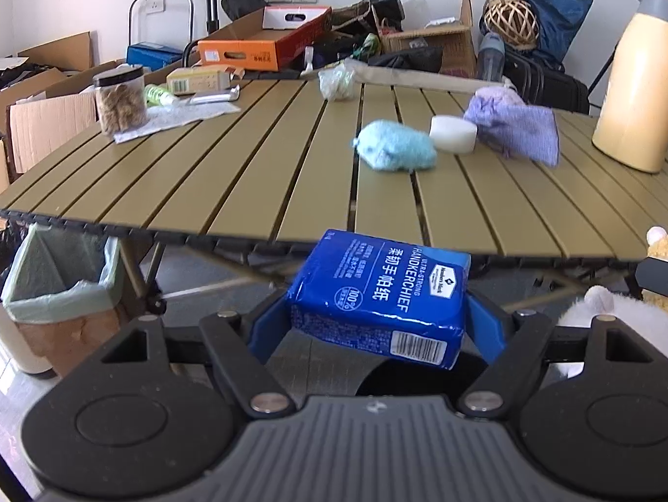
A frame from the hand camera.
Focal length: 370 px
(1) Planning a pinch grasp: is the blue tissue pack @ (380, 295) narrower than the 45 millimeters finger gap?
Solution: No.
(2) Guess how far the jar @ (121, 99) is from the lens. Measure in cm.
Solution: About 42.8 centimeters.
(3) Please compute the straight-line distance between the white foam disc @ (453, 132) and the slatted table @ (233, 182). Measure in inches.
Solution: About 10.2 inches.
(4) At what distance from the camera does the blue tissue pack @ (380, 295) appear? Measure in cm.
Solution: About 13.6 centimeters.
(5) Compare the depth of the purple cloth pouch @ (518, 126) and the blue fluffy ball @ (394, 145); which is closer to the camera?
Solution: The blue fluffy ball.
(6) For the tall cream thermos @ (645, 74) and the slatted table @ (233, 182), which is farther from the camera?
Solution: The tall cream thermos.
